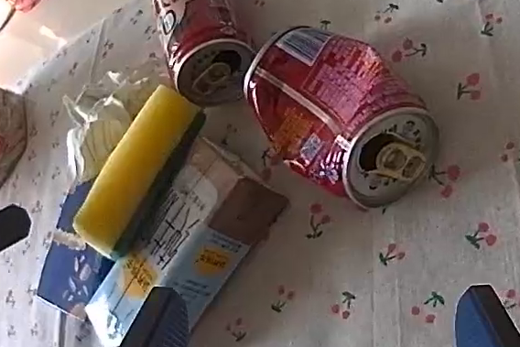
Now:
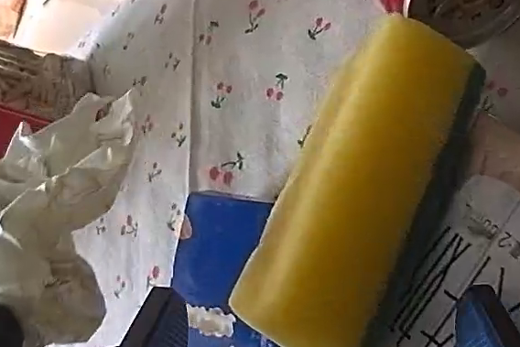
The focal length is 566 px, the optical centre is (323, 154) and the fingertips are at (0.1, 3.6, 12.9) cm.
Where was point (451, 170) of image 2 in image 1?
[176, 162]
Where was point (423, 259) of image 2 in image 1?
[160, 205]
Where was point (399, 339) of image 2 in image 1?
[145, 244]
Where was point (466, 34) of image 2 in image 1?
[214, 98]
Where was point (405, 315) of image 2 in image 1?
[149, 232]
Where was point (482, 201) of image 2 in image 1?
[186, 177]
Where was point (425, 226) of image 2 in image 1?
[161, 188]
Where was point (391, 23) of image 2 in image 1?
[159, 89]
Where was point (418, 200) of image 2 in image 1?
[156, 174]
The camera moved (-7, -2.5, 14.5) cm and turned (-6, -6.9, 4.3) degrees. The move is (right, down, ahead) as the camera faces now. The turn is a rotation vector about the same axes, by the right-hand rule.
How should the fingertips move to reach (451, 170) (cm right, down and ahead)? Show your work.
In image 1: (176, 162)
Lens distortion: small
With the camera's turn undone = (176, 162) rotated by (6, 6.9, -4.3) degrees = (245, 111)
Disparity in x = 245 - 451 = -206 px
Pixels from centre = 245 - 323 = -78 px
Depth = (focal length · move right - pixels from centre · move ahead) / disparity = (566 · (-7) - (-78) · 14.5) / (-206) = (-3962 - (-1131)) / (-206) = -2831 / (-206) = 13.7 cm
Right of the camera = (x - centre x) · depth / focal length = (451 - 323) · 13.7 / 566 = 3.1 cm
Down from the camera = (y - centre y) · depth / focal length = (170 - 154) · 13.7 / 566 = 0.4 cm
Offset = (right, down, depth) - fingertips = (3.1, 0.4, 13.7) - (0.1, 3.6, 12.9) = (3.0, -3.2, 0.8) cm
Between the fingers? no
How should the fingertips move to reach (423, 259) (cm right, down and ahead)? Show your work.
In image 1: (160, 205)
Lens distortion: small
With the camera's turn undone = (160, 205) rotated by (6, 6.9, -4.3) degrees = (234, 154)
Disparity in x = 234 - 423 = -189 px
Pixels from centre = 234 - 323 = -89 px
Depth = (focal length · move right - pixels from centre · move ahead) / disparity = (566 · (-7) - (-89) · 14.5) / (-189) = (-3962 - (-1290.5)) / (-189) = -2671.5 / (-189) = 14.1 cm
Right of the camera = (x - centre x) · depth / focal length = (423 - 323) · 14.1 / 566 = 2.5 cm
Down from the camera = (y - centre y) · depth / focal length = (259 - 154) · 14.1 / 566 = 2.6 cm
Offset = (right, down, depth) - fingertips = (2.5, 2.6, 14.1) - (0.1, 3.6, 12.9) = (2.4, -1.0, 1.2) cm
Between the fingers? maybe
